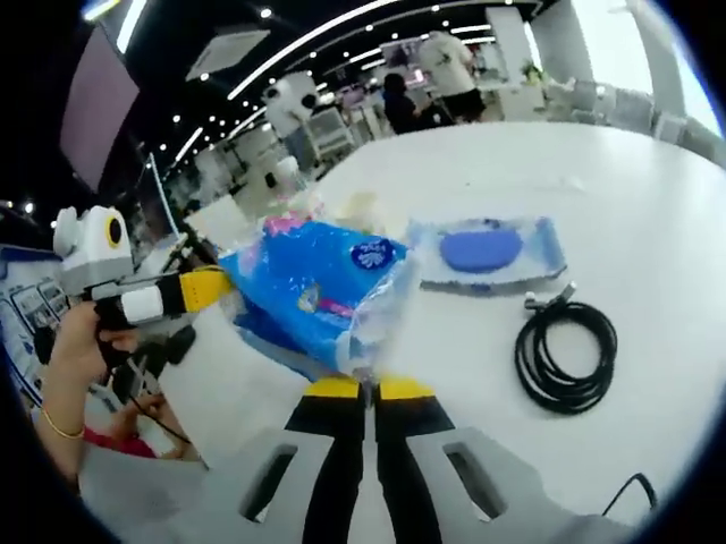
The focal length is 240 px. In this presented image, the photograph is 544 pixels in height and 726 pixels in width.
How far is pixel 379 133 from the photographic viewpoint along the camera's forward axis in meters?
3.35

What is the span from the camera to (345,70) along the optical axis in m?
2.51

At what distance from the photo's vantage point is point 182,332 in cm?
37.7

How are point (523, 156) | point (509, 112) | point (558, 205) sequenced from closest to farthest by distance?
1. point (558, 205)
2. point (523, 156)
3. point (509, 112)

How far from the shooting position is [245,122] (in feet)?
13.56

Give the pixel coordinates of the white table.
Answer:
(635, 160)

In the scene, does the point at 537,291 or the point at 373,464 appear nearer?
the point at 373,464

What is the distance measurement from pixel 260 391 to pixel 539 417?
297mm

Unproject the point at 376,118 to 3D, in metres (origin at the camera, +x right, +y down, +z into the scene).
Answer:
(0.131, -2.309, 3.197)

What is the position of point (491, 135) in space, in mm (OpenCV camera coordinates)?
(396, -424, 609)

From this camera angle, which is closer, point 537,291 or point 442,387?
point 442,387

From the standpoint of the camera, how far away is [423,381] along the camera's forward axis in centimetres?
19.8

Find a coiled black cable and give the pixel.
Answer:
(564, 355)

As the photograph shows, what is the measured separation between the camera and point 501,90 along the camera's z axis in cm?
184.8

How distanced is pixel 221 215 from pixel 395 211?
1.82 m

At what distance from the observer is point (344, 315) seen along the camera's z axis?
9.9cm

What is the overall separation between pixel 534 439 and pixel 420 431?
0.15m

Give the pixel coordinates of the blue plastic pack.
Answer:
(323,283)

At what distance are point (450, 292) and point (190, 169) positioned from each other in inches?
225.28

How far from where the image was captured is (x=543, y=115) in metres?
1.78
